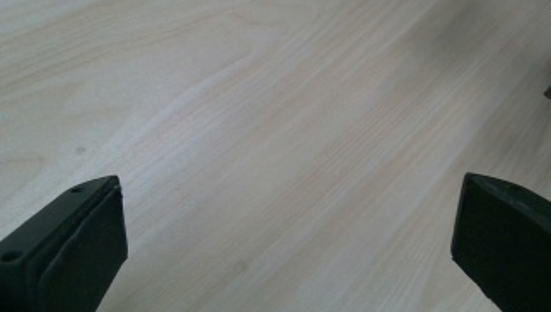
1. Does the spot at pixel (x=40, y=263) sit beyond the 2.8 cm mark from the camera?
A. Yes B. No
A
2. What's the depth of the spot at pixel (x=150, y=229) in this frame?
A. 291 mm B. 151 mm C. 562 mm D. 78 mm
B
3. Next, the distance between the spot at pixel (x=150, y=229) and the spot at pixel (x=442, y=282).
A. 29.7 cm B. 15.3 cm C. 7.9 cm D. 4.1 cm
B
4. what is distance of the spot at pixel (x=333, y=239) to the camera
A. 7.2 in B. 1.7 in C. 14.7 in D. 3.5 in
A
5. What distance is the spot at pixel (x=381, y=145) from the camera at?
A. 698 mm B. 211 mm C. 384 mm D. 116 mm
B
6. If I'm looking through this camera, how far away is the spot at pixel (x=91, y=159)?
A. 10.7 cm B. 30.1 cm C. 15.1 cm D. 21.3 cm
C
